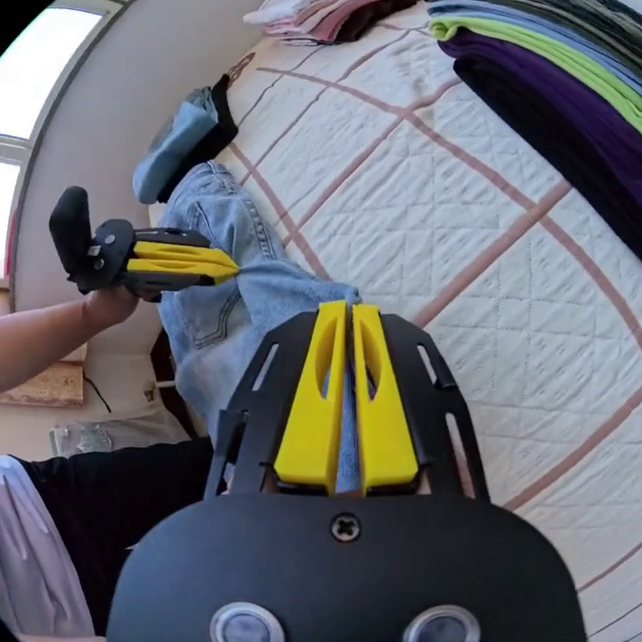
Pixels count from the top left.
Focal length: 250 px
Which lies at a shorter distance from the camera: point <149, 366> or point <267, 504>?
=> Point <267, 504>
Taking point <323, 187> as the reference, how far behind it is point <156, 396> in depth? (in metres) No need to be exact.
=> 1.13 m
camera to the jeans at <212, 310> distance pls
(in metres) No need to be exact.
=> 0.32 m
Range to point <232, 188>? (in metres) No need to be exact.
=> 0.33 m
